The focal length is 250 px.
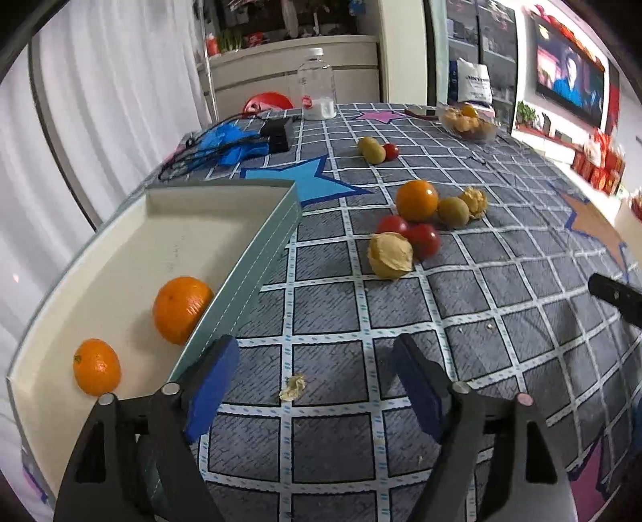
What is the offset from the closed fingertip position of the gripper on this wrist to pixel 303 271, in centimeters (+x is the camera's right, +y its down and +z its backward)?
(-0.7, -3.6, -3.3)

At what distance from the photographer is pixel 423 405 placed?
71 mm

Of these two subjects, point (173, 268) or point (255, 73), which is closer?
point (173, 268)

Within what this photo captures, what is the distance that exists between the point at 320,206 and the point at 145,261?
6.70 inches

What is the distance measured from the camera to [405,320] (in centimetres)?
13.0

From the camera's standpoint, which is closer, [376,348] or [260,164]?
[376,348]

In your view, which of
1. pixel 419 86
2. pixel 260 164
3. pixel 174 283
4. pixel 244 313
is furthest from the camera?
pixel 419 86

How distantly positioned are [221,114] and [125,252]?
148.5 cm

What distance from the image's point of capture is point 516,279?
134 mm

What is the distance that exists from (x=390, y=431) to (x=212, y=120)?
171.1 centimetres

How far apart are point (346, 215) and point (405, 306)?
0.096 meters

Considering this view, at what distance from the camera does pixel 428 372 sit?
3.01 inches

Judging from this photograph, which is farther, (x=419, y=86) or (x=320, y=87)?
(x=419, y=86)

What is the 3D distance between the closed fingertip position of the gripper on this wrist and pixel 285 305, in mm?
28

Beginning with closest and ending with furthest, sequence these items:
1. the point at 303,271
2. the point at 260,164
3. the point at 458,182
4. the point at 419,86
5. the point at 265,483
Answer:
the point at 265,483, the point at 303,271, the point at 458,182, the point at 260,164, the point at 419,86

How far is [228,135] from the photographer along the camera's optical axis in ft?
1.100

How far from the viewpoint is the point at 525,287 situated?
0.421ft

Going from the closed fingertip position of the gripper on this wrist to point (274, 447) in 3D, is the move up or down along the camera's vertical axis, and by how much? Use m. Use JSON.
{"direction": "down", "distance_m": 0.046}

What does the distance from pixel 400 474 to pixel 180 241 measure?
23.4 centimetres

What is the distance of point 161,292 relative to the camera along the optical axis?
118mm

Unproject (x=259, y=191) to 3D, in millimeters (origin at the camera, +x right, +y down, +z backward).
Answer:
(-46, -68, -193)

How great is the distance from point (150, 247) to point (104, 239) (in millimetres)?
73

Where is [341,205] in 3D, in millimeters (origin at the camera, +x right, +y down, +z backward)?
(23, -60, -210)

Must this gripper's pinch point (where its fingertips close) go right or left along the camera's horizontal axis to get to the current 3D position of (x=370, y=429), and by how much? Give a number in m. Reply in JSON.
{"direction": "right", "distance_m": 0.025}

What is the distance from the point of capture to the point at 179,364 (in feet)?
0.292

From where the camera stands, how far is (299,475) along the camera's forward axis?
0.083 m

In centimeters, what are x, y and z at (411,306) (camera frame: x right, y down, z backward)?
(5.6, 1.9, -13.5)
